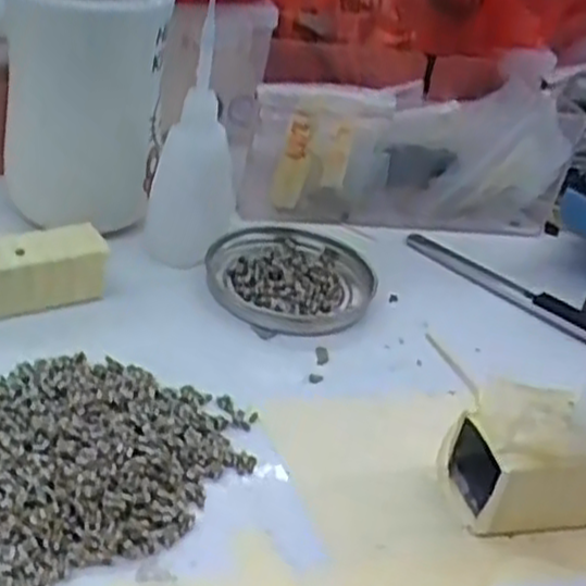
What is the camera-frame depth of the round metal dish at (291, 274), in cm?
40.0
